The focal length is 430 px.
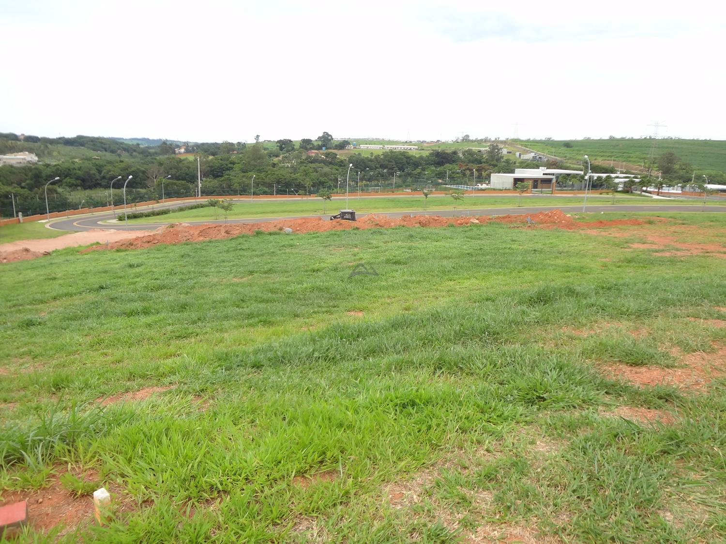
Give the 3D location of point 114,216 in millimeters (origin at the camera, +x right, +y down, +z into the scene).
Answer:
(-31006, -6884, 54094)

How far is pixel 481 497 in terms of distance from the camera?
228 centimetres

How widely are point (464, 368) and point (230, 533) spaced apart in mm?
2526

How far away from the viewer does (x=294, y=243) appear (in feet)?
65.9

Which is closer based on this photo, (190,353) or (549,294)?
(190,353)

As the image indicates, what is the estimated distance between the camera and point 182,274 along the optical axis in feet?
42.8

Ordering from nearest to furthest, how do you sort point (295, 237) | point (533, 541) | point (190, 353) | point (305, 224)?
point (533, 541)
point (190, 353)
point (295, 237)
point (305, 224)

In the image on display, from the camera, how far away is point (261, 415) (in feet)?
10.2

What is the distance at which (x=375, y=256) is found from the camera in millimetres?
14836

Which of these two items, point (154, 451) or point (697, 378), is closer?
point (154, 451)

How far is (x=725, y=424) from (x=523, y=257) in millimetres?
11548

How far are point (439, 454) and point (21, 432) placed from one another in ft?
8.34

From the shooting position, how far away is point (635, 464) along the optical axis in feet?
7.95

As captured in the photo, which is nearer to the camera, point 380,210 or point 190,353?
point 190,353

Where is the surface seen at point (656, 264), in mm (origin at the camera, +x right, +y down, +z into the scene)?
(8544, -212, 12641)

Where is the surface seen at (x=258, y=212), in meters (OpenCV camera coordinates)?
(-12.18, -6.92, 50.41)

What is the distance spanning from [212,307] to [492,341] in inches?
234

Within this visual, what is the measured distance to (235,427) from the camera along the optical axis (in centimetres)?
291

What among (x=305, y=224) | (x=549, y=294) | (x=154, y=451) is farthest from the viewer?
(x=305, y=224)

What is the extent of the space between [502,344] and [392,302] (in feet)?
13.7

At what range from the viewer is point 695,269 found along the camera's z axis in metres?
11.6

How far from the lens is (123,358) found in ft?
18.8

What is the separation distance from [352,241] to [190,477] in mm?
17616
